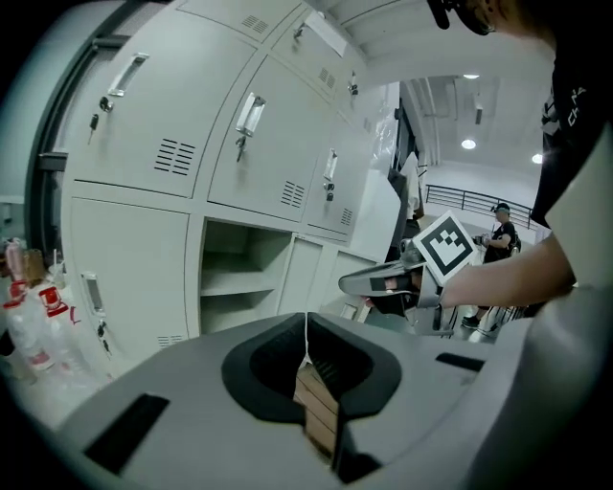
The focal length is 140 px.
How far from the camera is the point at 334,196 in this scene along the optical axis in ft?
1.736

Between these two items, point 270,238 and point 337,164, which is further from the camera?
point 270,238

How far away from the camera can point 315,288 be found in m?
0.432

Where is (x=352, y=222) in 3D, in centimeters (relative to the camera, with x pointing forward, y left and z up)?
(66.5, -21.6, 9.9)

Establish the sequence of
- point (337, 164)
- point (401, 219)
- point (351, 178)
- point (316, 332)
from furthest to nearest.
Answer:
point (401, 219), point (351, 178), point (337, 164), point (316, 332)

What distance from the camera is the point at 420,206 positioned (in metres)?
1.253

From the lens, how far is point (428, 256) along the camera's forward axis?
0.467ft

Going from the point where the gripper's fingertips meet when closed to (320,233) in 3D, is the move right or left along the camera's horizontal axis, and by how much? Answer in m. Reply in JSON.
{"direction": "right", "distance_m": 0.040}

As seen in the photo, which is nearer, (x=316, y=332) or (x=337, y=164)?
(x=316, y=332)

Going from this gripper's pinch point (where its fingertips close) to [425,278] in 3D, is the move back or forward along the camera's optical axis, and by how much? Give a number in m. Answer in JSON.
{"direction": "forward", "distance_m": 0.039}

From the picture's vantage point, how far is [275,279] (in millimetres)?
556

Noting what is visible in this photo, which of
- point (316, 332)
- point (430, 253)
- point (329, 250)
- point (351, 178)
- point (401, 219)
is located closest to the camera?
point (316, 332)

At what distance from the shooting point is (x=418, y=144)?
4.014 meters

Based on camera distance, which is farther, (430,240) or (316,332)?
(430,240)

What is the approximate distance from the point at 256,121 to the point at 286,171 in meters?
0.151

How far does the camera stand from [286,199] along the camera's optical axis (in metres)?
0.396

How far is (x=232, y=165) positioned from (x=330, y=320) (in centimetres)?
34.4

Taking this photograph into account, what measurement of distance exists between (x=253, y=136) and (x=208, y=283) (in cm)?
44.0

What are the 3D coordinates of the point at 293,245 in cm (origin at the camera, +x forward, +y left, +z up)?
(45.7, 4.4, -0.7)

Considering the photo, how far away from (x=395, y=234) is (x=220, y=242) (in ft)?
4.483

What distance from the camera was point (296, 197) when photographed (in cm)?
41.5

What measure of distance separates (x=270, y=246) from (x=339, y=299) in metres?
0.342

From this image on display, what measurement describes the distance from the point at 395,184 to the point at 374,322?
54.49 inches

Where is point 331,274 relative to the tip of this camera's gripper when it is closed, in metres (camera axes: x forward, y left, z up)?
(0.301, -0.063, -0.036)

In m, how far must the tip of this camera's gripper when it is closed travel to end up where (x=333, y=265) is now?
0.301

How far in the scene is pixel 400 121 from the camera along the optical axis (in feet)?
9.193

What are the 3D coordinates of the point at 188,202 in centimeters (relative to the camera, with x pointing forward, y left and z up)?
(24.0, 24.1, 8.3)
